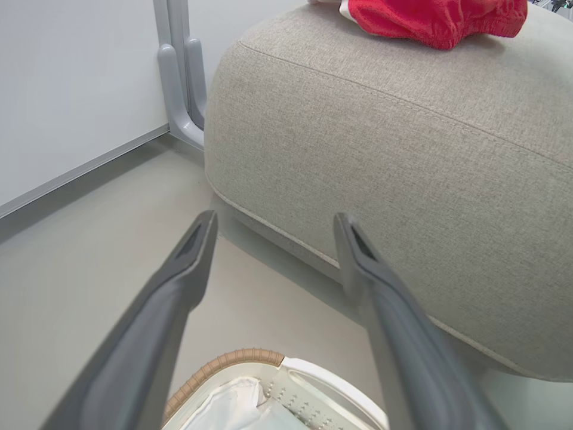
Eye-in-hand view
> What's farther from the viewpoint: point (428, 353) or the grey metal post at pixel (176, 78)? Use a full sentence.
Of point (428, 353) and the grey metal post at pixel (176, 78), the one with the larger depth is the grey metal post at pixel (176, 78).
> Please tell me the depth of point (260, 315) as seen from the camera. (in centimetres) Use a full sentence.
From where the picture was taken, point (260, 315) is about 47.6 cm away.
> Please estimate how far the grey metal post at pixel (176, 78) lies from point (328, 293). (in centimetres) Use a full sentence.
Measured point to point, the grey metal post at pixel (176, 78) and point (328, 293) are 54.4 cm apart.
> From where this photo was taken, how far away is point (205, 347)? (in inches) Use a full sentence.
The camera is separated from point (205, 347) by 16.7 in.
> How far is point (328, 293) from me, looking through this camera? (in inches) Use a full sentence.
The distance from the camera to point (328, 293) is 20.7 in.
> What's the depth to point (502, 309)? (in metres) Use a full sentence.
The distance from the camera to point (502, 309) is 0.308 m.
